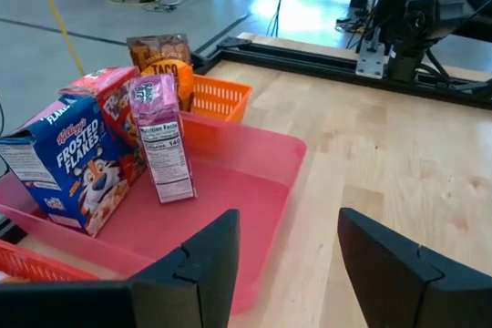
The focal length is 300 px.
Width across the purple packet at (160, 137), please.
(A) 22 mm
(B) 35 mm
(B)
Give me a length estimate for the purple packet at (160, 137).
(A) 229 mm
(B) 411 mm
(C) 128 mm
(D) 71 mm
(C)
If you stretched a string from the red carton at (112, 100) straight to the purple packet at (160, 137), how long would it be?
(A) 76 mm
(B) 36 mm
(A)
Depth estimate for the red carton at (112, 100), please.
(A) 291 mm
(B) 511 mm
(A)
